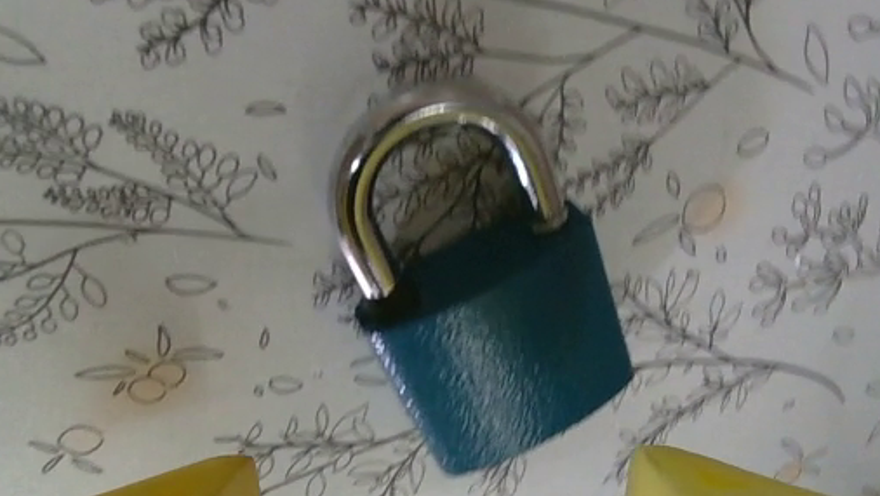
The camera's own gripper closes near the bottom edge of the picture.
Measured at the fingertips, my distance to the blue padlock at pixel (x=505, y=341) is 2.1 cm.
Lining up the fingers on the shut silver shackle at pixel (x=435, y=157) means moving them 0.1 cm to the left and 3.9 cm up.
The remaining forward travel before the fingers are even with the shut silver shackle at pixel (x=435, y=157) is 2.5 cm.
